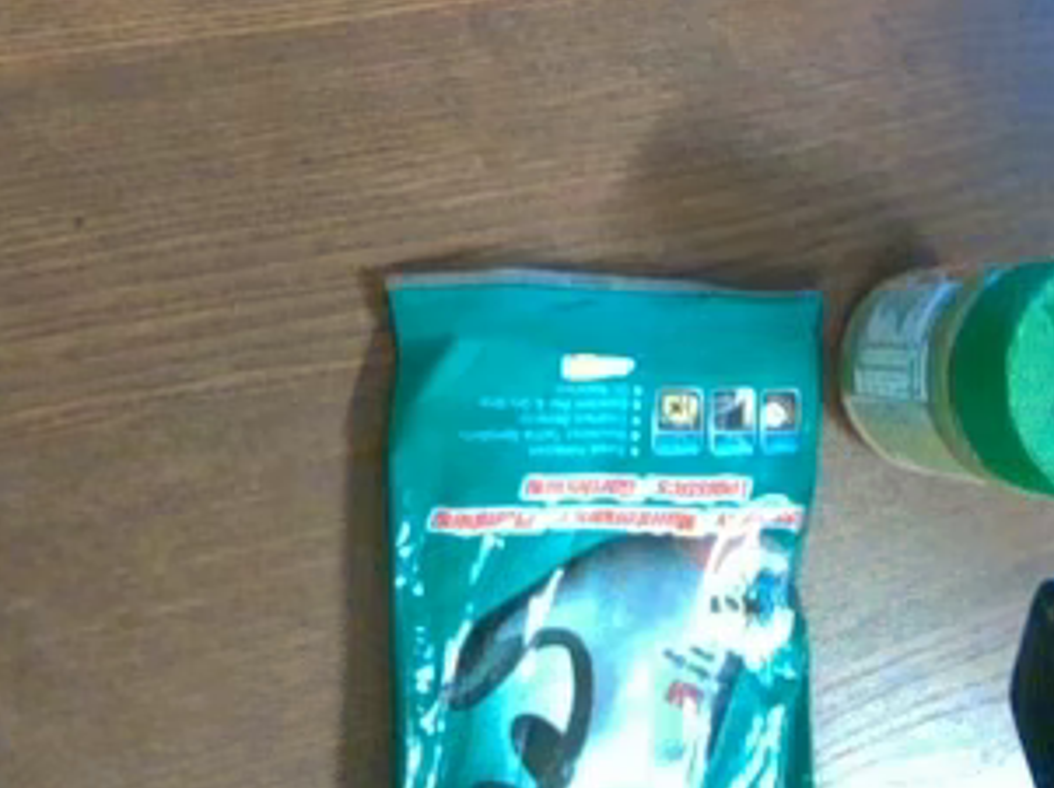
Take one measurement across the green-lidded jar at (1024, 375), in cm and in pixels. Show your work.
Real size ≈ 6.1 cm
Edge pixels: (1024, 264), (1024, 488)
Size in the image = 488 − 264 = 224 px
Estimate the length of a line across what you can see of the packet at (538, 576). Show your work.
Real size ≈ 12.5 cm
Edge pixels: (393, 576), (796, 576)
Size in the image = 796 − 393 = 403 px
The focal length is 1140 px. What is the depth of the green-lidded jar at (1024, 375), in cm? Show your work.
Distance = focal length × real size / size in the image = 1140 × 6.1 / 224 = 31.0 cm
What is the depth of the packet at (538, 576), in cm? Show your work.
Distance = focal length × real size / size in the image = 1140 × 12.5 / 403 = 35.4 cm
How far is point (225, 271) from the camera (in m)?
0.34
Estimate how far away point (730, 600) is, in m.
0.35
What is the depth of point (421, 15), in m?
0.35
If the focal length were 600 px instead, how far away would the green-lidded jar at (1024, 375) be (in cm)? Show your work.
Distance = focal length × real size / size in the image = 600 × 6.1 / 224 = 16.3 cm
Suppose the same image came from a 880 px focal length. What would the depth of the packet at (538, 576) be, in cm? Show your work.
Distance = focal length × real size / size in the image = 880 × 12.5 / 403 = 27.3 cm
